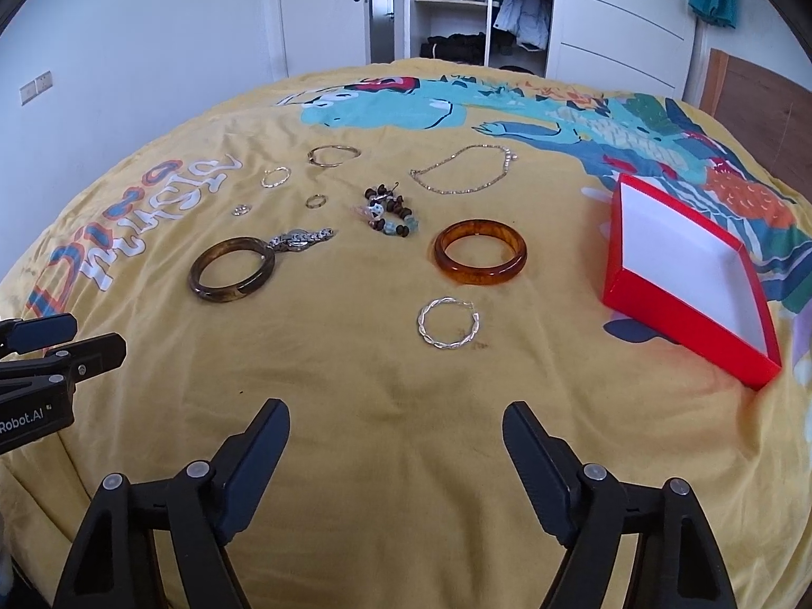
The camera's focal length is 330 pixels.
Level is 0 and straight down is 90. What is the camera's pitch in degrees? 49
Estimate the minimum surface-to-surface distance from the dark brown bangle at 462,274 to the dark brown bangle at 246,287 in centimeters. 12.7
